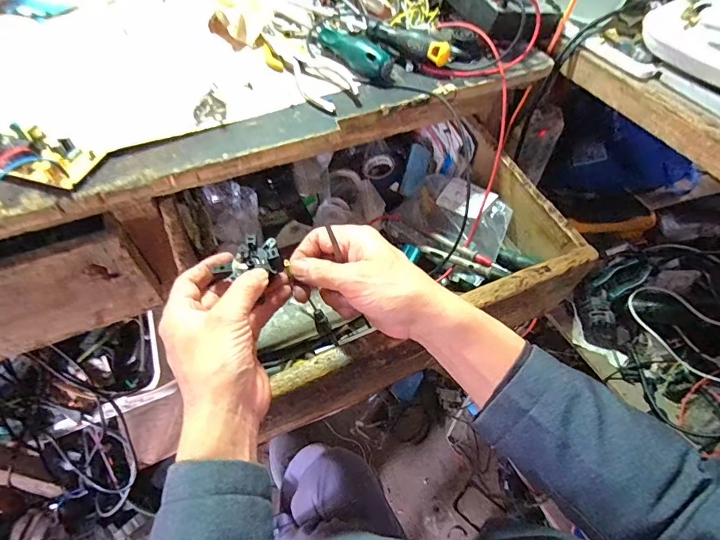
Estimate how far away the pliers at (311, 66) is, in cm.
44.6
